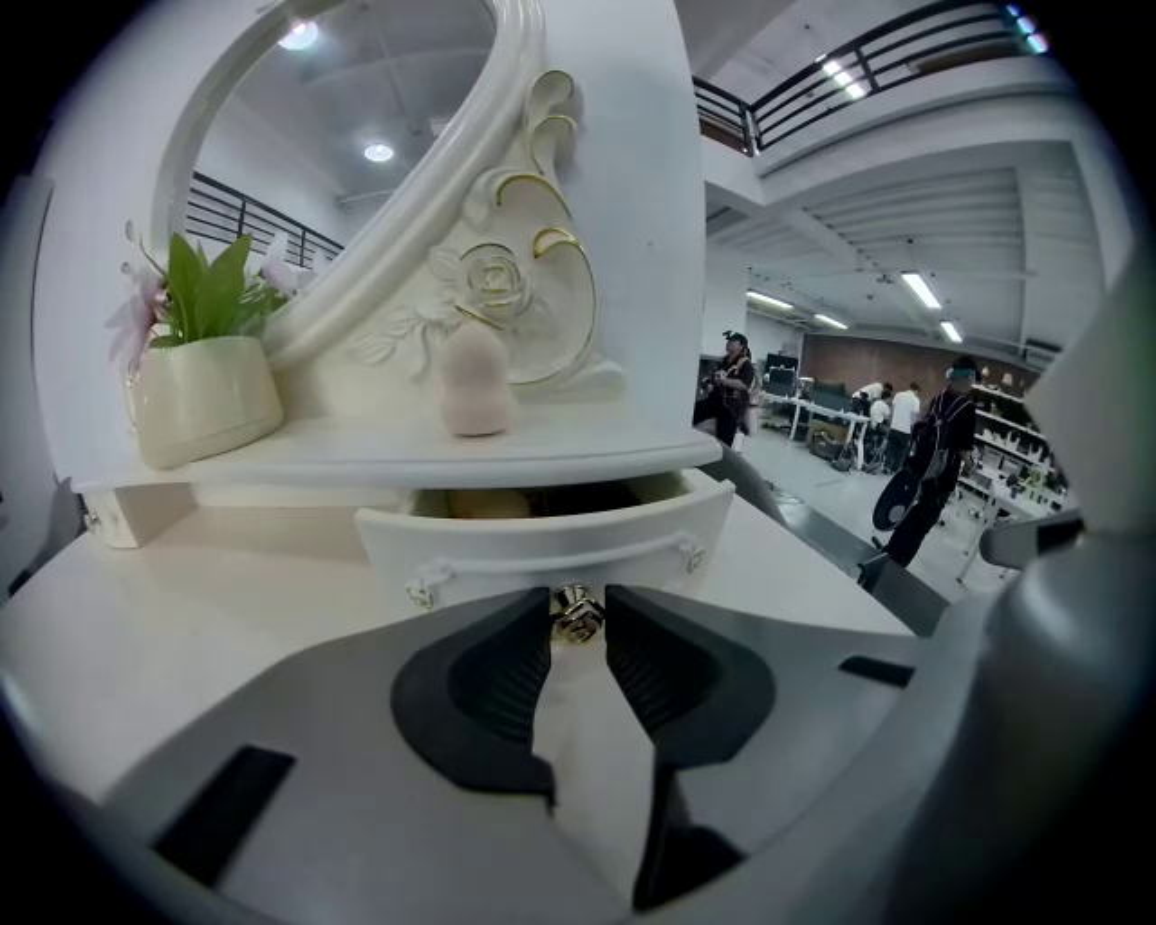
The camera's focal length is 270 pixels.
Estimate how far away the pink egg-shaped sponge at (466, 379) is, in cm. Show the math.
True size ≈ 3.2 cm
Edge pixels: (442, 380), (505, 378)
Size in pixels = √((505 - 442)² + (380 - 378)²) = 63 px
Distance = focal length × true size / size in pixels = 270 × 3.2 / 63 = 13.7 cm
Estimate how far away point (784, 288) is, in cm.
341.6
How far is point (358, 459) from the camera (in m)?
0.102
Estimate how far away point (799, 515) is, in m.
1.682
